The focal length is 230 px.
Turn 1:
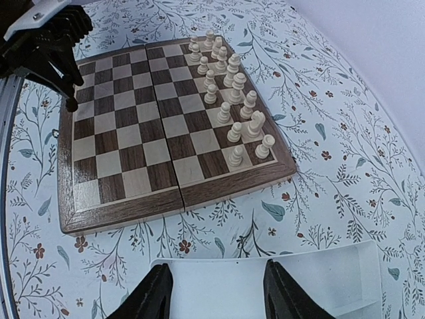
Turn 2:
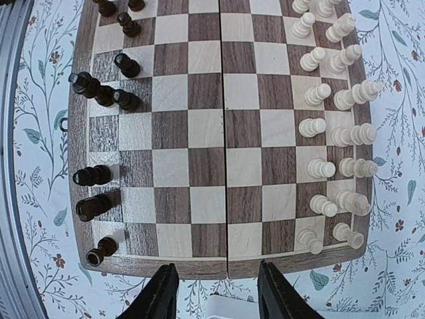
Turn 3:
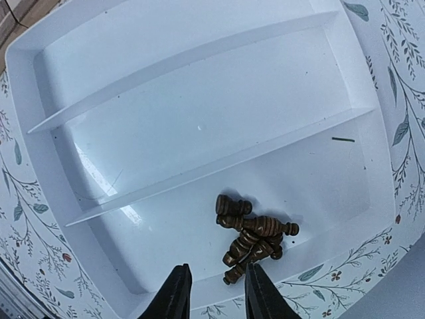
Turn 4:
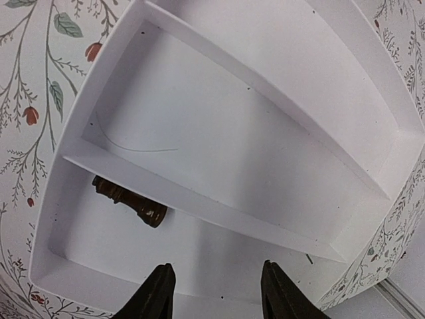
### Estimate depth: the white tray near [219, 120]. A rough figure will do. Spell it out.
one hundred thirty-eight millimetres

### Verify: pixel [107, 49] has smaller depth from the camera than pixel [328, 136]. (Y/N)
Y

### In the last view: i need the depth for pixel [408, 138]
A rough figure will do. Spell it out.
one hundred eighty-one millimetres

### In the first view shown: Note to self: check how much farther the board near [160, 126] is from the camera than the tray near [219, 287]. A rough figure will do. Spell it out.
fifty-five millimetres

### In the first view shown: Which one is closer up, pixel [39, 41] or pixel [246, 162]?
pixel [39, 41]

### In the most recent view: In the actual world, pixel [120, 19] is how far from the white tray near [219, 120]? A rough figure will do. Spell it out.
eighty-two millimetres

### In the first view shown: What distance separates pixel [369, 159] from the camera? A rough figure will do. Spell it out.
three hundred nineteen millimetres

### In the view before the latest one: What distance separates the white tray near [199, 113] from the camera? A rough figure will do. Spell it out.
one hundred sixty-eight millimetres

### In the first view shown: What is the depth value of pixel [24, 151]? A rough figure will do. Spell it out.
two hundred fifty-nine millimetres

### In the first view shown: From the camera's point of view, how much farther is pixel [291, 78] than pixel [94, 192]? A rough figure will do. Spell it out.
one hundred fifty-six millimetres

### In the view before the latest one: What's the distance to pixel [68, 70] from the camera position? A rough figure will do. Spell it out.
one hundred fifty-nine millimetres

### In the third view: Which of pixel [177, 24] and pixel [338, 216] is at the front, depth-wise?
pixel [177, 24]

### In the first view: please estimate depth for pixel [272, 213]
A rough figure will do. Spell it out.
two hundred sixty-two millimetres

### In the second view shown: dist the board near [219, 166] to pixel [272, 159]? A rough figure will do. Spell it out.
forty-three millimetres

